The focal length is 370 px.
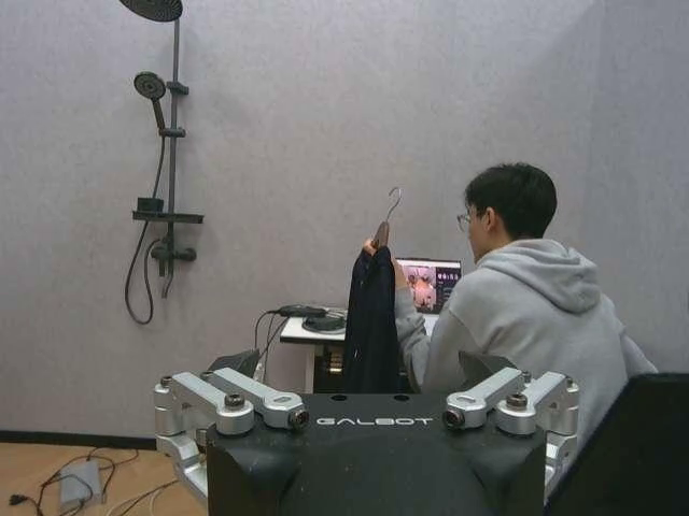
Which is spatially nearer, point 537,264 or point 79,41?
point 537,264

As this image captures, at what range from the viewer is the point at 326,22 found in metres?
1.685

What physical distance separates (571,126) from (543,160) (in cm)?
21.8

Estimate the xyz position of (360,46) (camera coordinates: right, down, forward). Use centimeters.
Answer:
(7.2, -89.4, 169.9)

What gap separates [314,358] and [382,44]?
1.420 meters

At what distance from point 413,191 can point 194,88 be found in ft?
3.641

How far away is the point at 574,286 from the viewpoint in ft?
2.514

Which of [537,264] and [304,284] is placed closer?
[537,264]

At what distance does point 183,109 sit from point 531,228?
1542 millimetres

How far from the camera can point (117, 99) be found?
1.684 meters

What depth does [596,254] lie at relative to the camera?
1633 mm

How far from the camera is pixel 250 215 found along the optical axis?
1.743m

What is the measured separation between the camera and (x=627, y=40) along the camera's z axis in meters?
1.548

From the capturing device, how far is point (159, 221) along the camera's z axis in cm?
173.0

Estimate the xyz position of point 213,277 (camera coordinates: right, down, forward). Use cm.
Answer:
(-61.3, 16.4, 176.0)

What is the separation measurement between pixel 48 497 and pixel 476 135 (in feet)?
7.748

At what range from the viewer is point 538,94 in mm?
1743

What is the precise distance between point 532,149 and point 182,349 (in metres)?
1.915

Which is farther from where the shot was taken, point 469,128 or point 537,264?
point 469,128

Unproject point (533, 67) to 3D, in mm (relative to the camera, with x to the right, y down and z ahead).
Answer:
(880, -820, 1733)

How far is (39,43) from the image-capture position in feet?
5.407
